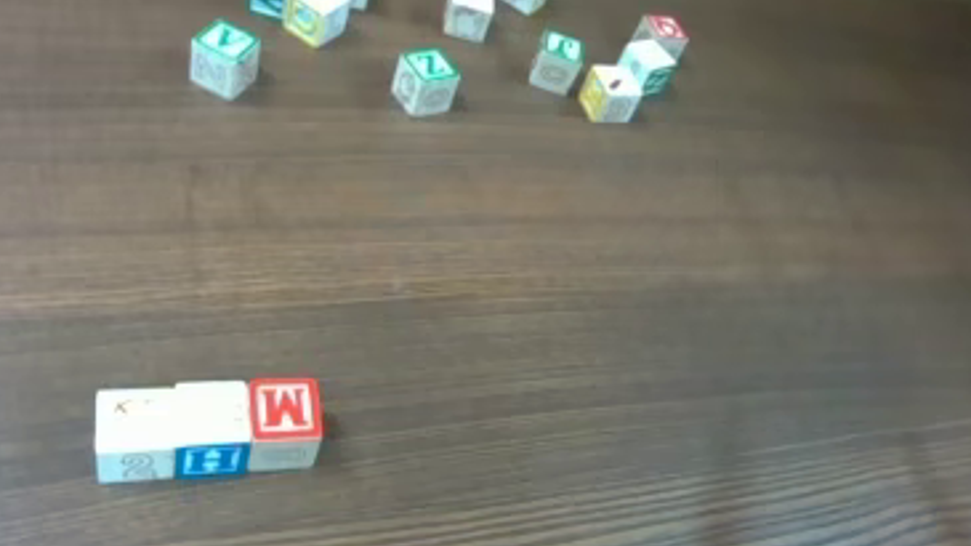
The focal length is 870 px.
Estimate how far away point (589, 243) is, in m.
0.548
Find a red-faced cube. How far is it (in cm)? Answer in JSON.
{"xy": [283, 398], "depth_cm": 38.1}
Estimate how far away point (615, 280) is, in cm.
53.6
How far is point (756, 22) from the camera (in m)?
0.800
